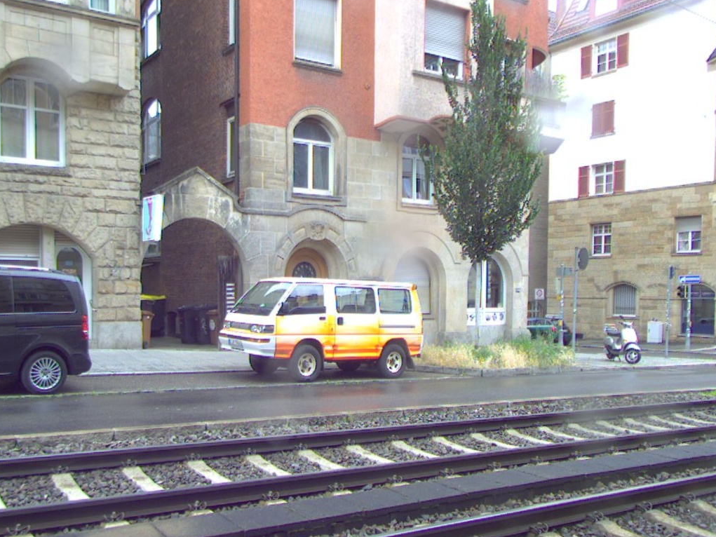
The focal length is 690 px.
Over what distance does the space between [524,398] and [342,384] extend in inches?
145

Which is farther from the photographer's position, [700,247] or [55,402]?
[700,247]

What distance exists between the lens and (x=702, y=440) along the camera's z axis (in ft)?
26.9

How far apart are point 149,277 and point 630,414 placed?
16582 millimetres

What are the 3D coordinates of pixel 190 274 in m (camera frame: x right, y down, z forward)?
(-5.08, 0.17, 20.40)

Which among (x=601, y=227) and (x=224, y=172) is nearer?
(x=224, y=172)

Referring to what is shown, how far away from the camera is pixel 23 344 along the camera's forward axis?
9.78 m

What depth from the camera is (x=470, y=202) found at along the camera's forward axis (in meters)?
17.2

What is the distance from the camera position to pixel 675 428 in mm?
9396

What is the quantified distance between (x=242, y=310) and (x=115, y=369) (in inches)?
105

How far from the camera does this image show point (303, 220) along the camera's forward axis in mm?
18809

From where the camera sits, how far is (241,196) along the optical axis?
58.8 feet

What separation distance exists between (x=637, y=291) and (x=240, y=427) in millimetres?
34902

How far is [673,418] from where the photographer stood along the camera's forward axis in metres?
10.9

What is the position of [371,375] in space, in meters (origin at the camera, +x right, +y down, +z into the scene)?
(0.24, 2.08, 14.01)

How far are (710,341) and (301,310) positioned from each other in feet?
90.2

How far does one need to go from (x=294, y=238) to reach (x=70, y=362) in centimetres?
935

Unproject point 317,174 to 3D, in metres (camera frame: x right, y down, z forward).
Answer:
(-1.20, -2.55, 19.67)

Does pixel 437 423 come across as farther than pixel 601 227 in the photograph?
No

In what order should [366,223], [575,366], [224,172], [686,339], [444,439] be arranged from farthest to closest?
[686,339] > [366,223] > [224,172] > [575,366] > [444,439]

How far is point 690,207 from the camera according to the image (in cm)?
3705

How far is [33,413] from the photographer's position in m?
8.00

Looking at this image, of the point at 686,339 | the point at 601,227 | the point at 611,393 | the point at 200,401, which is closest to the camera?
the point at 200,401
